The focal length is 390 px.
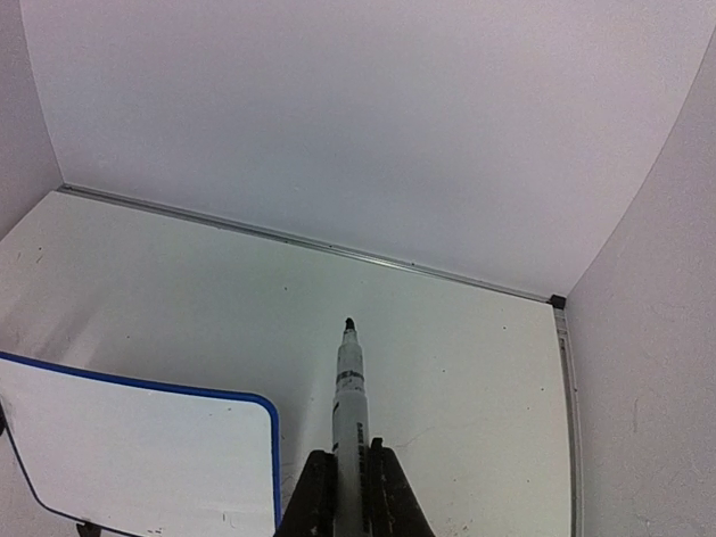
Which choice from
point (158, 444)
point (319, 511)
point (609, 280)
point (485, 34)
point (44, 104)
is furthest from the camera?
point (44, 104)

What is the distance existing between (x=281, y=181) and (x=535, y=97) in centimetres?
42.0

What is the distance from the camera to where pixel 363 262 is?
674 millimetres

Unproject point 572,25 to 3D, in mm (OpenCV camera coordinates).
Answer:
(266, -300, 371)

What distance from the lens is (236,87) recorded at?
531 mm

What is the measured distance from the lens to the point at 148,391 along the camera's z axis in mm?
268

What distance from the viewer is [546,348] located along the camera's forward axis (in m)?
0.590

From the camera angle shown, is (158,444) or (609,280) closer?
(158,444)

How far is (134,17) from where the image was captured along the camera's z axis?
1.513ft

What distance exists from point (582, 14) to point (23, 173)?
3.440 ft

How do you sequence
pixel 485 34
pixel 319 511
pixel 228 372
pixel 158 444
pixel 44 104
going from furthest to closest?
1. pixel 44 104
2. pixel 228 372
3. pixel 485 34
4. pixel 158 444
5. pixel 319 511

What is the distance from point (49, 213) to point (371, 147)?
0.695 m

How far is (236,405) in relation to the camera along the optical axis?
10.76 inches

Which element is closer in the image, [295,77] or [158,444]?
[158,444]

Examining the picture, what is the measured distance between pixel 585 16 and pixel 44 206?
40.90 inches

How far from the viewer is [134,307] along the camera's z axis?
54.0 cm

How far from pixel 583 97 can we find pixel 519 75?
95 millimetres

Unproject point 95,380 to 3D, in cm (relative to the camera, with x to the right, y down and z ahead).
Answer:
(-21.6, 9.3, 26.4)

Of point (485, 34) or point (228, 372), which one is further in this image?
point (228, 372)

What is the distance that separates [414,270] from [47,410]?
0.589 m

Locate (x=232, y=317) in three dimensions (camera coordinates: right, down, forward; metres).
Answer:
(-0.185, 0.073, 0.558)

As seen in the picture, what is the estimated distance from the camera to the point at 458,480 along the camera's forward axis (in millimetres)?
429

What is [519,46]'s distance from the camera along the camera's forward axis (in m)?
0.411
